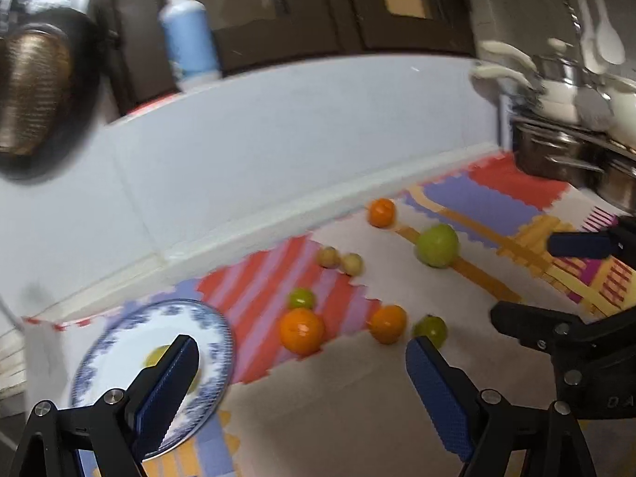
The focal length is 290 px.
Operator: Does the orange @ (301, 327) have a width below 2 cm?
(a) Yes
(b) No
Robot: (b)
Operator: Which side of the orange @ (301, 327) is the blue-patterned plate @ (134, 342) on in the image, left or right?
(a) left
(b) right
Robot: (a)
